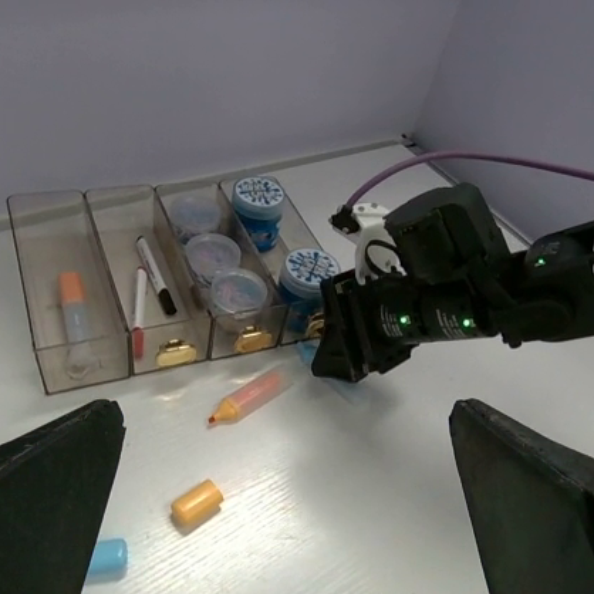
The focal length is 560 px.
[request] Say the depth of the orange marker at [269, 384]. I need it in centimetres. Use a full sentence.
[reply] In this image, the depth of the orange marker at [269, 384] is roughly 55.4 centimetres.
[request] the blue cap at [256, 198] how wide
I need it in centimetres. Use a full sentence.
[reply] The real width of the blue cap at [256, 198] is roughly 6.3 centimetres.
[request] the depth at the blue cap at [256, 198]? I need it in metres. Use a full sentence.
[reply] The camera is separated from the blue cap at [256, 198] by 0.652 metres.
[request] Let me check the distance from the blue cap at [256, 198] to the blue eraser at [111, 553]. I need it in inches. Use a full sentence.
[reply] The real-world distance between the blue cap at [256, 198] and the blue eraser at [111, 553] is approximately 16.4 inches.
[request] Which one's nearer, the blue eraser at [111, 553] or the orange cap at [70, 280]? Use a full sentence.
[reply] Between the blue eraser at [111, 553] and the orange cap at [70, 280], the one that comes first in depth is the blue eraser.
